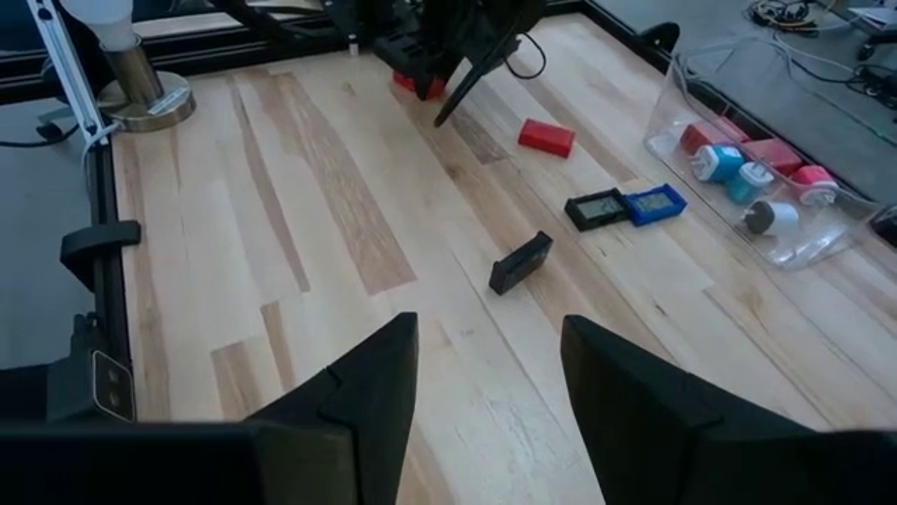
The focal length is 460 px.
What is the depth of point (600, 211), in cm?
47.3
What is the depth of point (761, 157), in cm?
51.9
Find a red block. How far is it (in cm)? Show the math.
Position in the image: (547, 138)
Edge pixels: (522, 130), (572, 145)
Span in pixels = √((572 - 522)² + (145 - 130)²) = 52 px
Physical span ≈ 6.1 cm
Depth = focal length × physical span / span in pixels = 460 × 6.1 / 52 = 54.0 cm
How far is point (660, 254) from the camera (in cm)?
45.8
